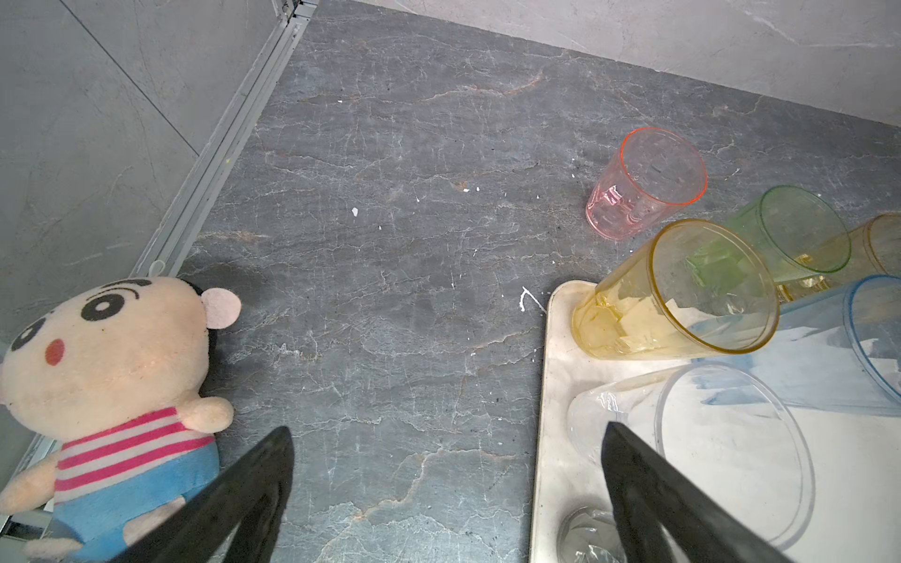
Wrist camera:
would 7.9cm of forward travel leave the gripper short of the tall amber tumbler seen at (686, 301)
Yes
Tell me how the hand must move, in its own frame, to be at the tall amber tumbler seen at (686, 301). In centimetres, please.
Right: 18.5cm, down: 4.4cm, forward: 14.6cm
